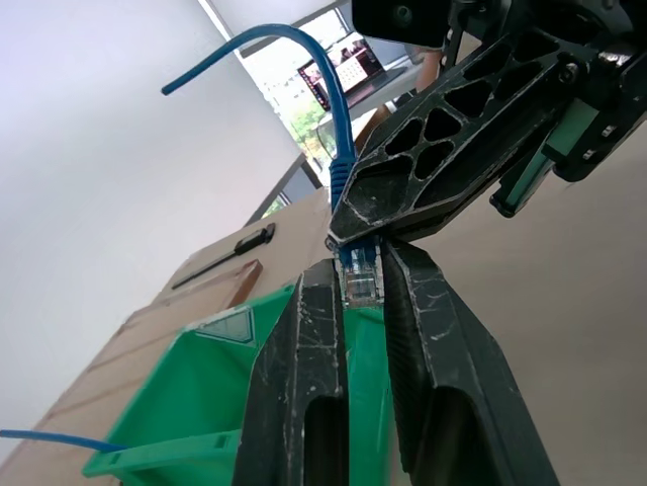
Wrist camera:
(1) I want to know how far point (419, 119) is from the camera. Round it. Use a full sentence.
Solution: The camera is separated from point (419, 119) by 10cm.
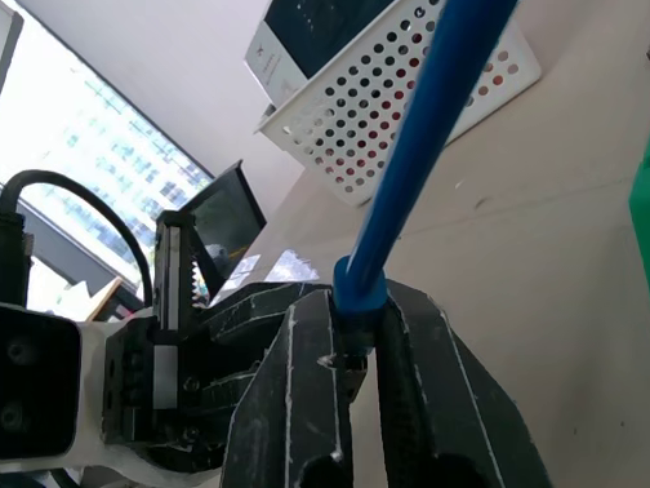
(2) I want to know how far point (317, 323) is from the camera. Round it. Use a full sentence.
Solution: The camera is separated from point (317, 323) by 8cm.
